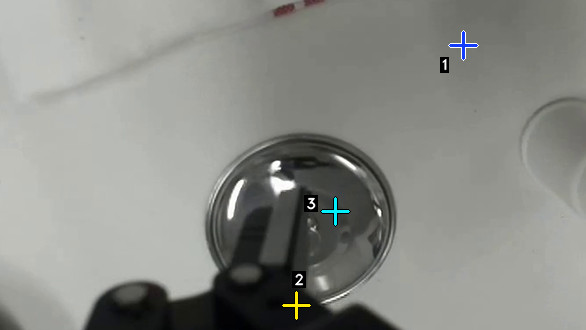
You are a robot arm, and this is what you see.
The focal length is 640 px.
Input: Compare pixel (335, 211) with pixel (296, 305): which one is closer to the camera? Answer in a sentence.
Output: It's pixel (296, 305).
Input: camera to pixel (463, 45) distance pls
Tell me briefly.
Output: Around 29.6 cm.
